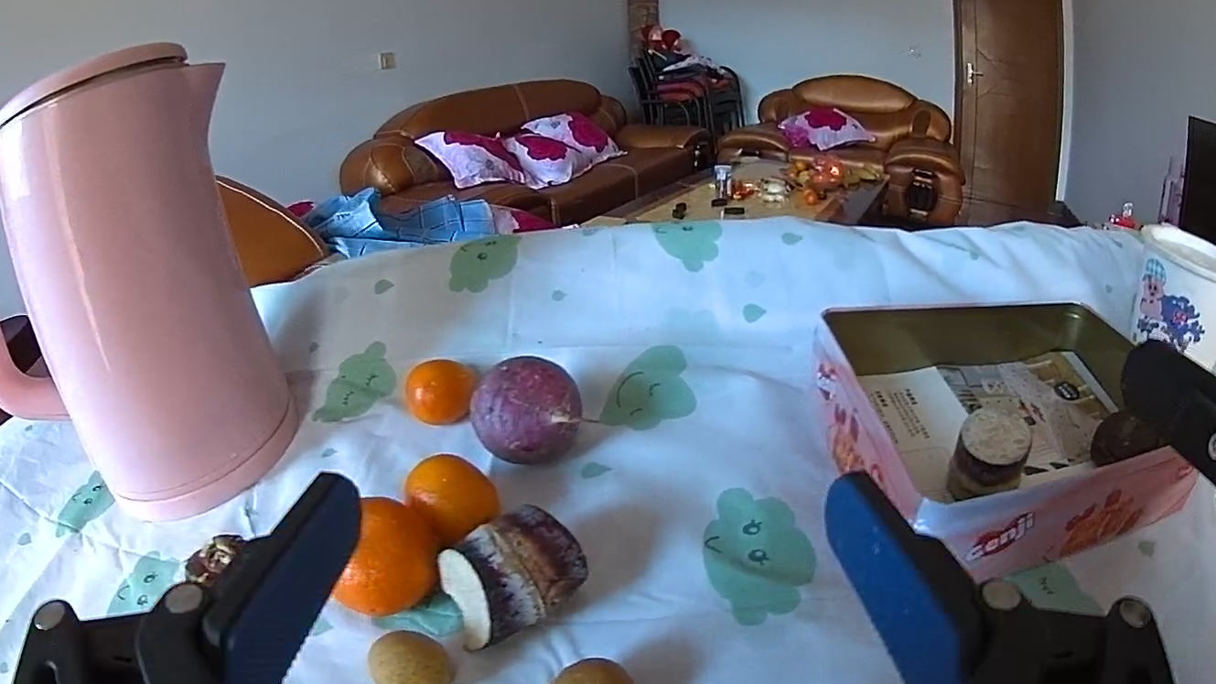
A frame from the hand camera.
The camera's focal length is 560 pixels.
If tape were laid horizontally from the left edge of the picture, which would it reach using less tape, the pink jug at (167, 378) or the purple fruit at (523, 403)?

the pink jug

If a wiper moved rightward across the whole photo, which would it pass later, the pink jug at (167, 378) or the purple fruit at (523, 403)?

the purple fruit

